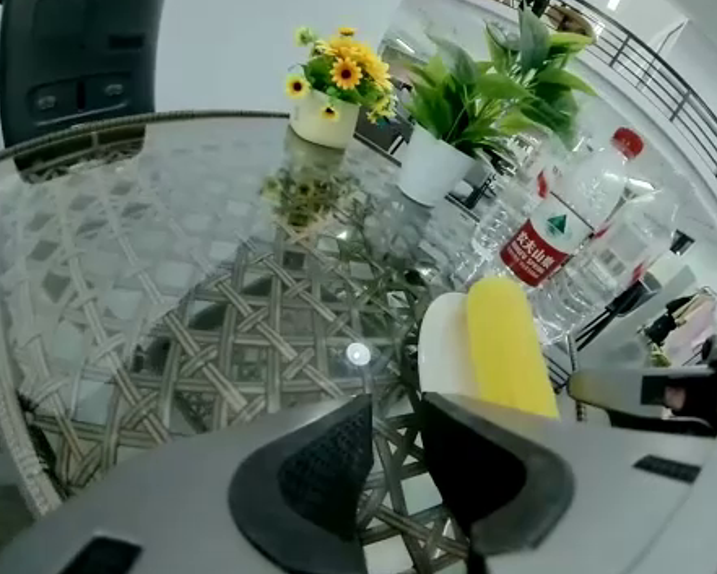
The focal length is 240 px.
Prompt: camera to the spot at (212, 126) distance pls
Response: ~29.6 cm

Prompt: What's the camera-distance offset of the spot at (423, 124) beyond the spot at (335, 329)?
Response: ~9.1 cm

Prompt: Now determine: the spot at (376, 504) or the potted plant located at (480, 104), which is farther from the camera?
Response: the potted plant located at (480, 104)

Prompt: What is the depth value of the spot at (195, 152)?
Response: ~24.2 cm

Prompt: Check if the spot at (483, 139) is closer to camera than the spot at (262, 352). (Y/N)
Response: N

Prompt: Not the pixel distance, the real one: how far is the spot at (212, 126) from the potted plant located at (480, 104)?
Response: ~36.6 cm

